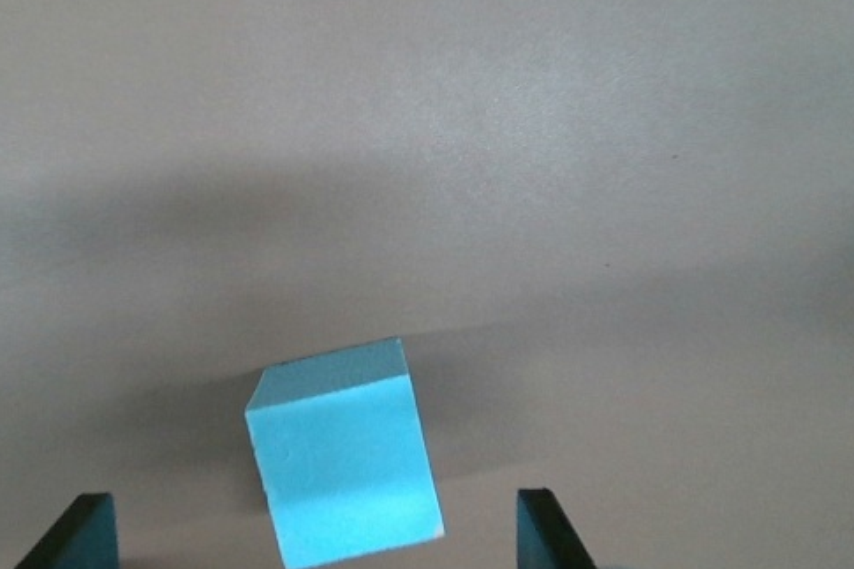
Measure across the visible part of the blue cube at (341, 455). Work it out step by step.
True size ~ 5.9 cm
Edges: (259, 474), (424, 436)
Apparent size = sqrt((424 - 259)**2 + (474 - 436)**2) = 169 px
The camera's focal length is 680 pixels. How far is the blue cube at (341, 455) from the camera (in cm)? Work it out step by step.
Distance = focal length * true size / apparent size = 680 * 5.9 / 169 = 23.7 cm
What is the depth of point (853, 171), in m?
0.28
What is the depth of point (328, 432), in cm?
23.6
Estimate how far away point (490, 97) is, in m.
0.28
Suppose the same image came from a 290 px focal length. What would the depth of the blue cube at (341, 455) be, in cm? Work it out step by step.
Distance = focal length * true size / apparent size = 290 * 5.9 / 169 = 10.1 cm
